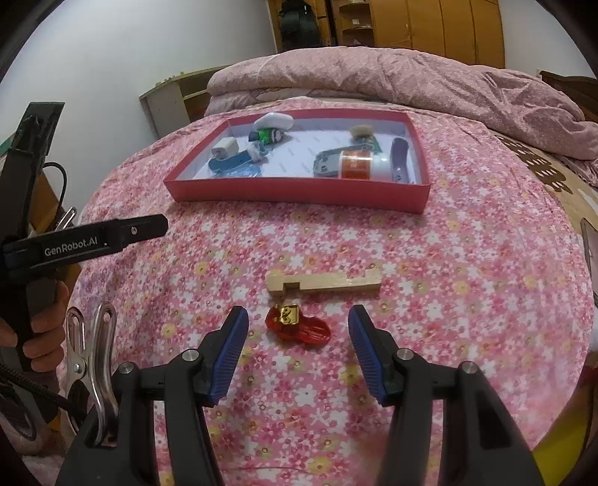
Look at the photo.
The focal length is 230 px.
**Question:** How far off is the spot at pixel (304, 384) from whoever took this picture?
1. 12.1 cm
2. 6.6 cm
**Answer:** 1

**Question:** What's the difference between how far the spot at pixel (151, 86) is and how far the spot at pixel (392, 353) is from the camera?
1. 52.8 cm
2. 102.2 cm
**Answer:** 2

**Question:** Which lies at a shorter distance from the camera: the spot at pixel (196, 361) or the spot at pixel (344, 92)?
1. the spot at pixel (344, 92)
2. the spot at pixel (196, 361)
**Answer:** 2

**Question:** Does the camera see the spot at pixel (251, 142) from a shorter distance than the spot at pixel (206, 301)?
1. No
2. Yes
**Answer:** 1

